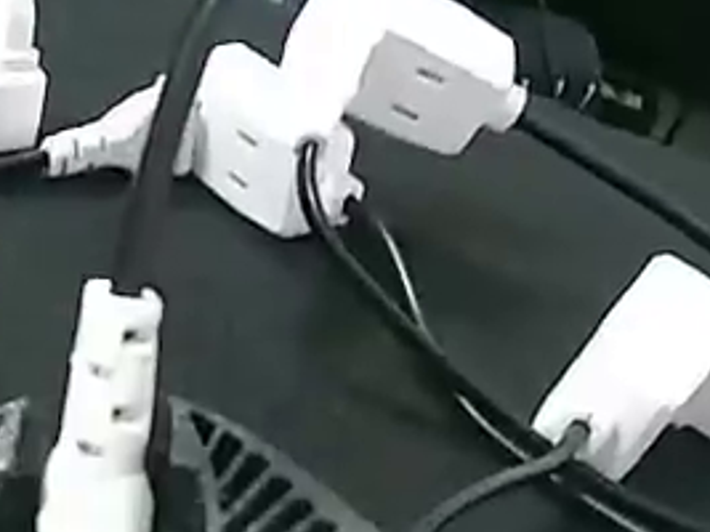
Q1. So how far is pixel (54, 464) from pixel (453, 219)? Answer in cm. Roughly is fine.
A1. 20 centimetres

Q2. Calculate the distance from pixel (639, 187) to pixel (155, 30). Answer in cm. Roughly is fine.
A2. 14 centimetres

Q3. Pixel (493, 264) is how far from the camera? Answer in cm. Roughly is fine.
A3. 29 centimetres

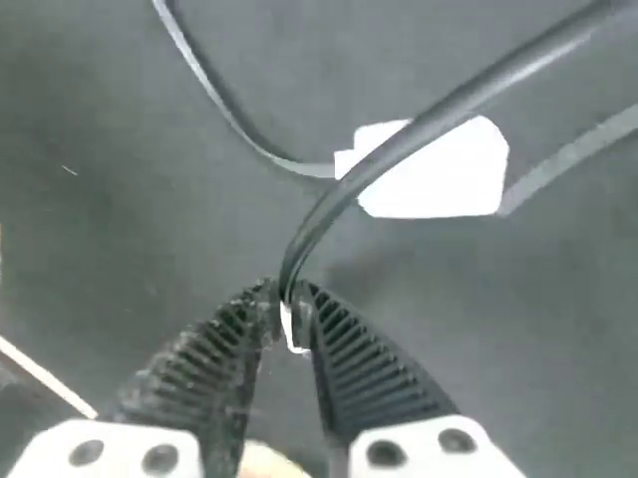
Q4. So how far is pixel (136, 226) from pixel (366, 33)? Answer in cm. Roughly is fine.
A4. 12 centimetres

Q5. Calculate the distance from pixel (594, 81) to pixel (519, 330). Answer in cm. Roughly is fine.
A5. 11 centimetres

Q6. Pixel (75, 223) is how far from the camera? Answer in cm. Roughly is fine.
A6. 19 centimetres

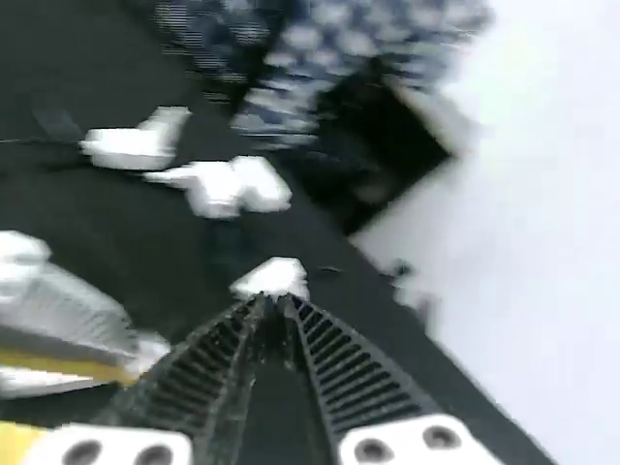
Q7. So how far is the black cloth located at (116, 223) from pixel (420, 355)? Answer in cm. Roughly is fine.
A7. 32 centimetres

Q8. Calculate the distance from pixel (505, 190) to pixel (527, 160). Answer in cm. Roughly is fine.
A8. 10 centimetres

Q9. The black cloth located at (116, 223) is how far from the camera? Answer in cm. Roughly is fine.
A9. 32 centimetres

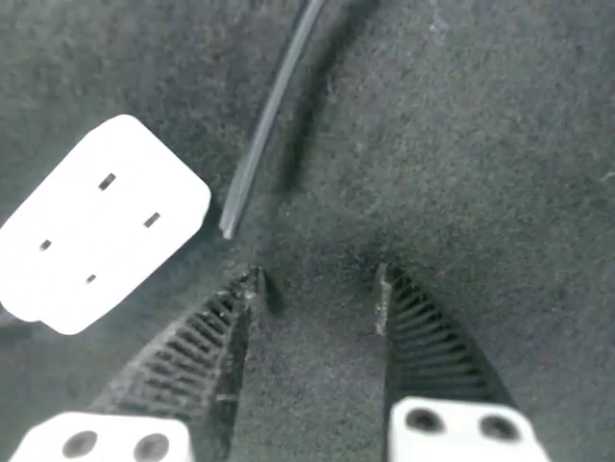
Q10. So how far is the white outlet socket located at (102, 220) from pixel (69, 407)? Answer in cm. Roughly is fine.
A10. 7 centimetres

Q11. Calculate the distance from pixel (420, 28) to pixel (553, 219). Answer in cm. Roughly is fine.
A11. 6 centimetres

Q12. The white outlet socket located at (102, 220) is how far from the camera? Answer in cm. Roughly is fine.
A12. 11 centimetres

